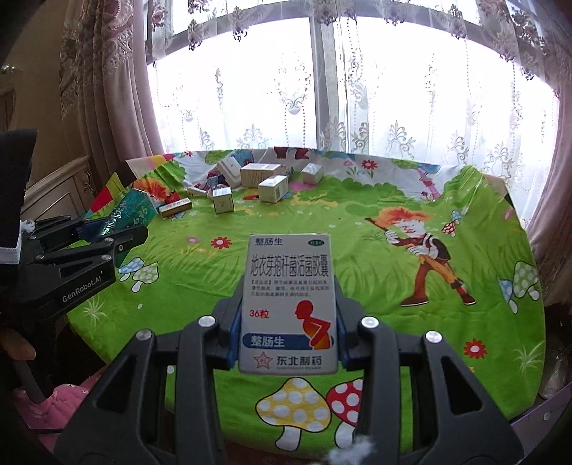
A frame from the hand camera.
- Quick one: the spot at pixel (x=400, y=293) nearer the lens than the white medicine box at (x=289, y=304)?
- no
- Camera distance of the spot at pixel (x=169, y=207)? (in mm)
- 452 millimeters
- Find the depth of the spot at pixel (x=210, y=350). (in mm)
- 65 millimeters
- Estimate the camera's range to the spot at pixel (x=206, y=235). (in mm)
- 378 millimeters
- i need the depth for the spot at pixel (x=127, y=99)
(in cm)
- 47.4 centimeters
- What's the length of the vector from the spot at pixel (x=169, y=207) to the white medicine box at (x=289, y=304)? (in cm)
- 46.3 centimeters
